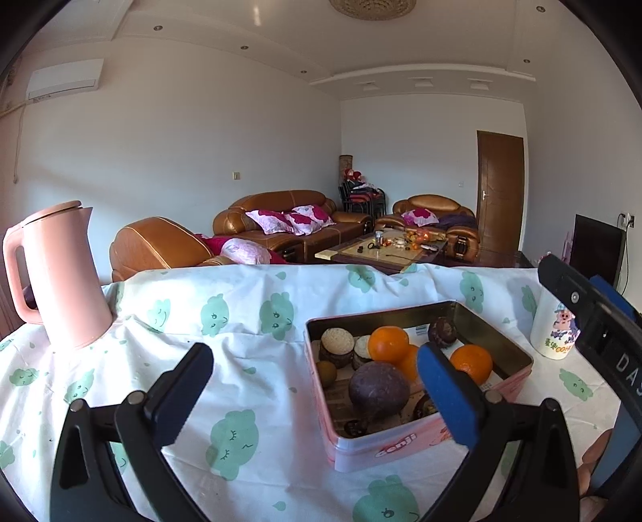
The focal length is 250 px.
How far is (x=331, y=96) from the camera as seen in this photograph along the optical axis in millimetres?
3787

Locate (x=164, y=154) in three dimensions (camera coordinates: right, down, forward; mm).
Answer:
(-1468, -1181, 1881)

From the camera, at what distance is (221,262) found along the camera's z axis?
1162 mm

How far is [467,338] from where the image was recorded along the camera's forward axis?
0.259 metres

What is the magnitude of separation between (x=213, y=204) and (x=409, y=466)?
2816mm

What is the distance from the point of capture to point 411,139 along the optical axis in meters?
3.643

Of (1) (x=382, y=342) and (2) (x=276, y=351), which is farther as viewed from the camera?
(2) (x=276, y=351)

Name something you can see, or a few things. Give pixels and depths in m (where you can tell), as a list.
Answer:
- pink kettle (59, 277)
- pink tin box (401, 446): 0.127 m
- white lidded pig mug (555, 329)
- dark wrinkled fruit (441, 331): 0.253 m
- large dark purple fruit (378, 387): 0.160 m
- cloth (240, 304): 0.316 m

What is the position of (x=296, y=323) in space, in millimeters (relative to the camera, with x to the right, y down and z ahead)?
(-22, 61, 309)

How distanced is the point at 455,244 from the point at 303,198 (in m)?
2.191

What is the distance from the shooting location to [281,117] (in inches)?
119.03

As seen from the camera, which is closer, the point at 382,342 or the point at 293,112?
the point at 382,342

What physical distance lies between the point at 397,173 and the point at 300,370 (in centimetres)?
447.2

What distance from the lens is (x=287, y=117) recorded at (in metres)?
3.099

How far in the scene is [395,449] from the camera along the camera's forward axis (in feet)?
0.420

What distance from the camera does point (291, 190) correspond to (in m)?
3.484

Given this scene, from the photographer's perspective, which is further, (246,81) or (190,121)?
(246,81)

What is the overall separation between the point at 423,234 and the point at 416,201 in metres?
1.960
